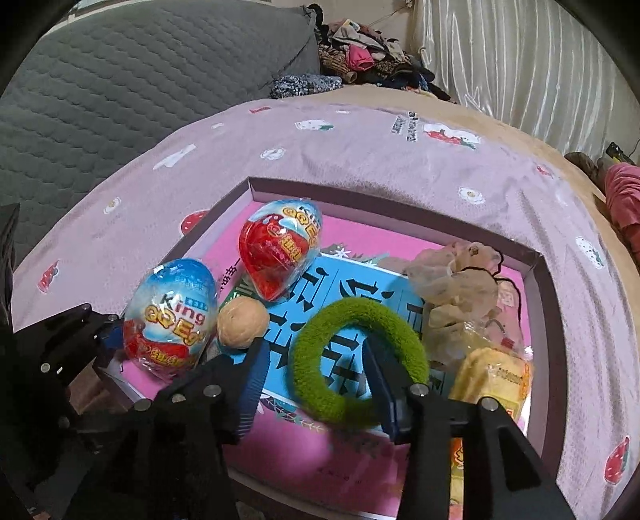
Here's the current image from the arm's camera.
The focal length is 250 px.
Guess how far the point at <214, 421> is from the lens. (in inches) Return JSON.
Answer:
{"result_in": 2.5}
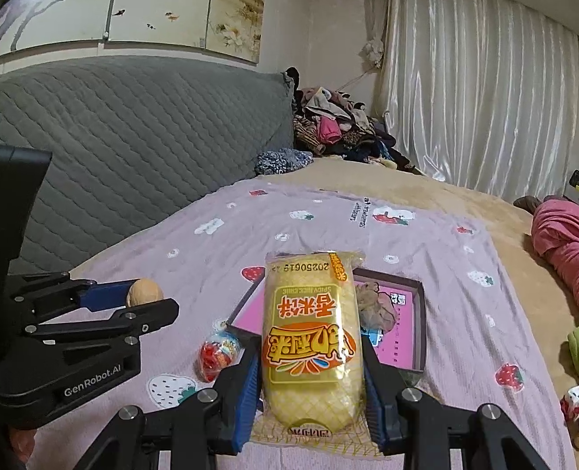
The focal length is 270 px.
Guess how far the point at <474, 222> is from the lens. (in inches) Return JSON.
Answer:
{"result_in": 33.5}
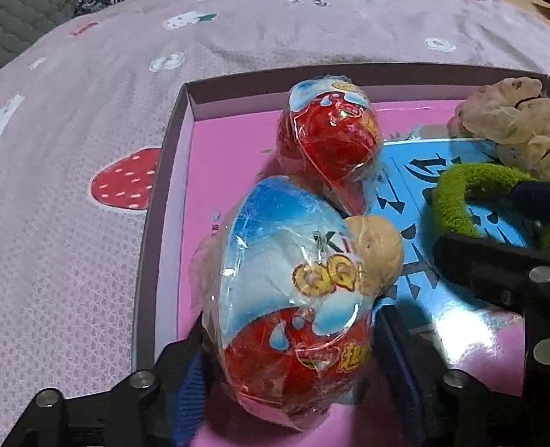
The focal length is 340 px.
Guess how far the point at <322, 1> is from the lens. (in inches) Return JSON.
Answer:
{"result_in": 16.0}
